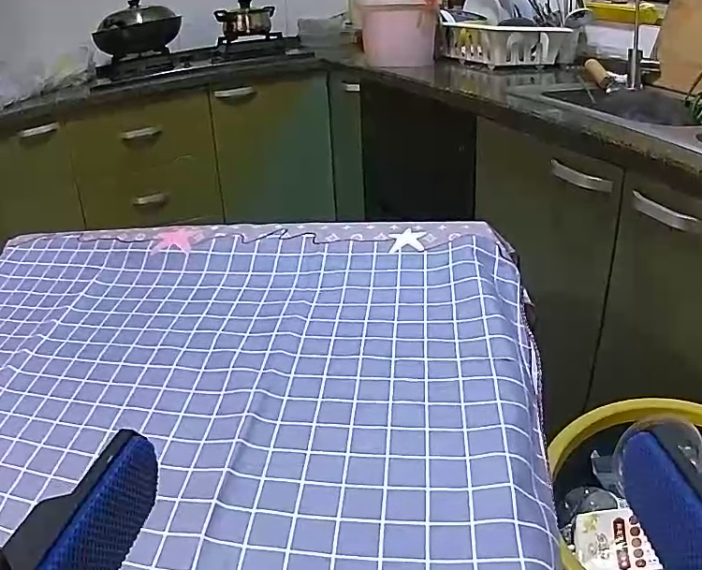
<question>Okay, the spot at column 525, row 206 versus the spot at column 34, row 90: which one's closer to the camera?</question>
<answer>The spot at column 525, row 206 is the nearer one.</answer>
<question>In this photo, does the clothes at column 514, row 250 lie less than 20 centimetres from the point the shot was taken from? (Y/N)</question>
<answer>I can't spot any clothes.</answer>
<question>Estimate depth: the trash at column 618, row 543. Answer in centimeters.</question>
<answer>The camera is 33.4 centimetres from the trash at column 618, row 543.</answer>
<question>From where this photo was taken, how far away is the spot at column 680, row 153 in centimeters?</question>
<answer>Around 68.2 centimetres.</answer>
